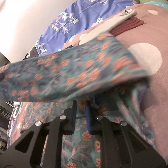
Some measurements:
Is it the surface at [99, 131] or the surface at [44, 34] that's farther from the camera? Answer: The surface at [44, 34]
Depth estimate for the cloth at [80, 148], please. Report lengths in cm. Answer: ~7.7 centimeters
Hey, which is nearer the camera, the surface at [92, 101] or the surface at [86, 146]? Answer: The surface at [86, 146]
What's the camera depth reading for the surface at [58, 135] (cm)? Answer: ~5.5 centimeters
